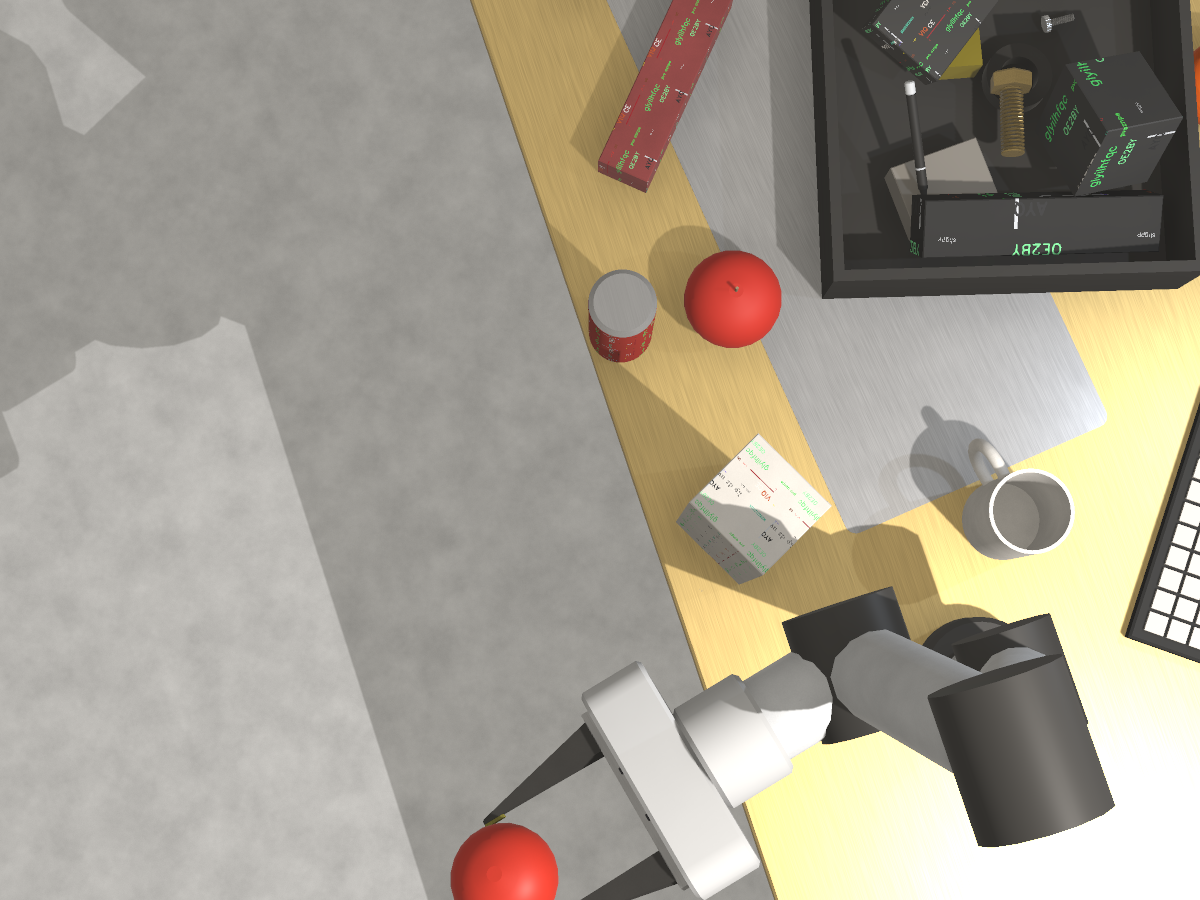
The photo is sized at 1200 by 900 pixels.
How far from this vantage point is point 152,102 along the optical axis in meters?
2.463

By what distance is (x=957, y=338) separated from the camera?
4.940 ft

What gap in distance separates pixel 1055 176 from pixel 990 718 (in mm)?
717

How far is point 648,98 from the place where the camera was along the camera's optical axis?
58.57 inches

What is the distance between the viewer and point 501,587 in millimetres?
2394

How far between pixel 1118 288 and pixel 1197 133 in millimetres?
140

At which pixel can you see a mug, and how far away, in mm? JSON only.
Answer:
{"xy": [1017, 508], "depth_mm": 1487}

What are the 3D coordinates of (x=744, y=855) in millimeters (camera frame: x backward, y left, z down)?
(-1115, -90, 252)

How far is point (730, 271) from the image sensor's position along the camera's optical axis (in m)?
1.438

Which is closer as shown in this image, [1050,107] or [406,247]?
[1050,107]

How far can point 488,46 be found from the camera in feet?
5.029

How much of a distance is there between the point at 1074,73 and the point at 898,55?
0.474 ft

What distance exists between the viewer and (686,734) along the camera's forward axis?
1.135m

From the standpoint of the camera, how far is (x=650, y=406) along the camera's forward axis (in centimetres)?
150.0

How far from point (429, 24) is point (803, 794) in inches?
54.79

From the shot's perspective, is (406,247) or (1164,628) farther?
(406,247)

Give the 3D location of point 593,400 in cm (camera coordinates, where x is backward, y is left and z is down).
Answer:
(-242.1, 0.9, -6.7)

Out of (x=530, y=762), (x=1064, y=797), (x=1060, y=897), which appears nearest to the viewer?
(x=1064, y=797)
